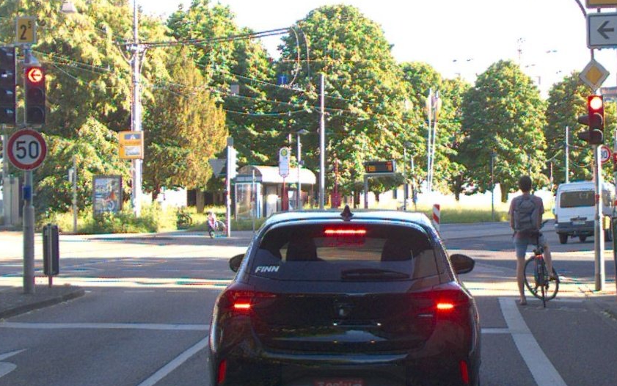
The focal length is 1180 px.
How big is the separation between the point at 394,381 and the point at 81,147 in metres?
54.7

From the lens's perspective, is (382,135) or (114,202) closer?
(114,202)

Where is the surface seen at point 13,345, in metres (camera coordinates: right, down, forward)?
(-3.08, 1.52, 12.66)

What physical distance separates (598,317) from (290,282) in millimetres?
9390

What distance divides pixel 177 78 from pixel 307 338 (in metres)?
58.4

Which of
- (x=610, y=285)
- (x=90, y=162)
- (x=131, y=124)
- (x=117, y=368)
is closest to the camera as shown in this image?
(x=117, y=368)

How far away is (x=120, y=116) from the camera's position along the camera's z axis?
65.9 metres

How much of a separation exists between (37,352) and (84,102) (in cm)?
4919

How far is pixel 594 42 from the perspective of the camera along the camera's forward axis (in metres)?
17.4

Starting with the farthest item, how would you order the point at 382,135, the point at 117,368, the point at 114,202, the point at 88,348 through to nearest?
1. the point at 382,135
2. the point at 114,202
3. the point at 88,348
4. the point at 117,368

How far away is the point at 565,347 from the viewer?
40.6 ft

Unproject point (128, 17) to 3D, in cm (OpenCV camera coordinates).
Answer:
(-922, -862, 6188)

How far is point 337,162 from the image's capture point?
250 feet

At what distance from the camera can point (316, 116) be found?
74.5m

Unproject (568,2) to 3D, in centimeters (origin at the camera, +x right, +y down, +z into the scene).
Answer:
(384, -268, 1729)

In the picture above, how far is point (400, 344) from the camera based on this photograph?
686 centimetres

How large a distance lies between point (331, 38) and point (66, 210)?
20998 millimetres

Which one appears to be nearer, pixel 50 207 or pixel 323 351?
pixel 323 351

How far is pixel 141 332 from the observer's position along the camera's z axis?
1385cm

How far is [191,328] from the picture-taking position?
14.2 m

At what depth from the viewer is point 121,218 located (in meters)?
56.3

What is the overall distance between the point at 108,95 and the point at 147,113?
136 inches

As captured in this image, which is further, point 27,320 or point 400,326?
point 27,320
